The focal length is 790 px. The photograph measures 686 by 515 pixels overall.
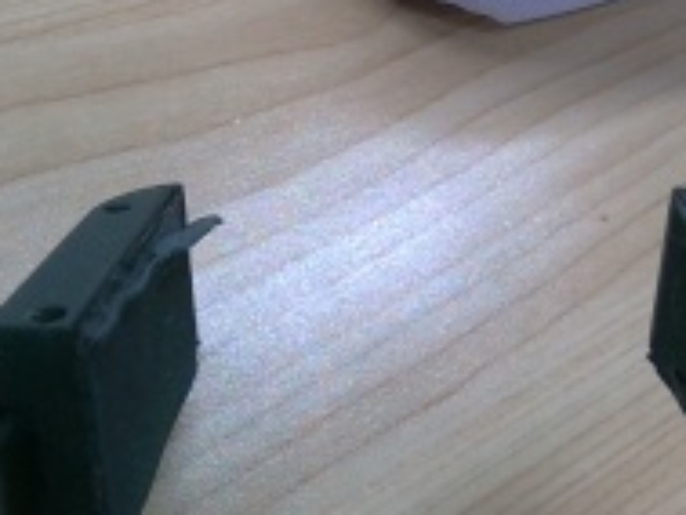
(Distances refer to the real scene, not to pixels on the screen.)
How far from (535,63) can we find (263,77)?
5.9 cm

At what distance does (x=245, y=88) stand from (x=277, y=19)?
19 millimetres

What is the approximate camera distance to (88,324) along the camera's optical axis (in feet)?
0.225

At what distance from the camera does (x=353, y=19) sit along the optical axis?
0.509ft

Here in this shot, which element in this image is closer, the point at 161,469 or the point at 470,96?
the point at 161,469

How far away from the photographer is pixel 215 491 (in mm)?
108

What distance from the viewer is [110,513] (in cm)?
7.0

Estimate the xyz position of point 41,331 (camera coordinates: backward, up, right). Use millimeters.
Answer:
(-66, -6, -25)

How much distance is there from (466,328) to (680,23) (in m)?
0.105

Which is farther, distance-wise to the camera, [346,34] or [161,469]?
[346,34]

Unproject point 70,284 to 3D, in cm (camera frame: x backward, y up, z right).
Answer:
(-7.3, -0.2, -2.5)

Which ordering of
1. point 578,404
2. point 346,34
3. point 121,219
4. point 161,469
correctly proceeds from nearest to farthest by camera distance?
1. point 121,219
2. point 161,469
3. point 578,404
4. point 346,34

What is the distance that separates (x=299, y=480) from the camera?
111mm

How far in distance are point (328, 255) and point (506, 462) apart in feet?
0.141

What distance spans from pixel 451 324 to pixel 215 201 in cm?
4.3

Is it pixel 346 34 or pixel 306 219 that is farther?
pixel 346 34

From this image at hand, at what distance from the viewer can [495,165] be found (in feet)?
0.483

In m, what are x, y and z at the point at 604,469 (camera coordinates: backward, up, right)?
(-0.124, -0.034, 0.042)

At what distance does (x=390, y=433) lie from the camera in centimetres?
11.8

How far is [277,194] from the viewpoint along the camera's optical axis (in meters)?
0.132

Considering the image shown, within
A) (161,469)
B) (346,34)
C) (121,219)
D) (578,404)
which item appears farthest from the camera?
(346,34)

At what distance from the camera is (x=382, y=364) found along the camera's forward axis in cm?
12.3
